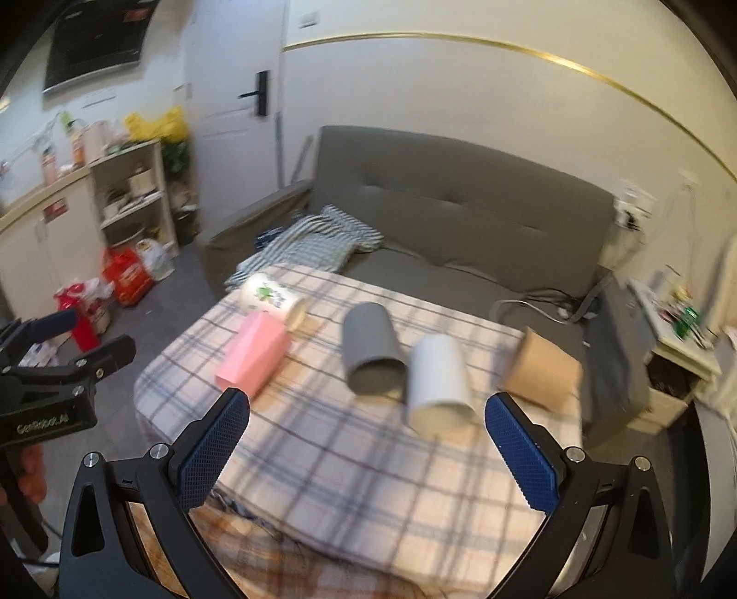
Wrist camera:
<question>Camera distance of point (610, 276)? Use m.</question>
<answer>Approx. 0.704 m.</answer>
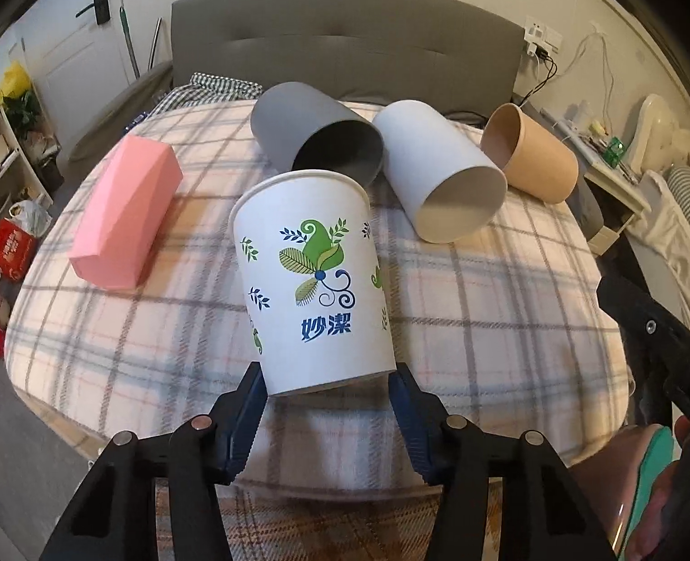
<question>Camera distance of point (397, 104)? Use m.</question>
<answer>Approx. 0.176 m.</answer>
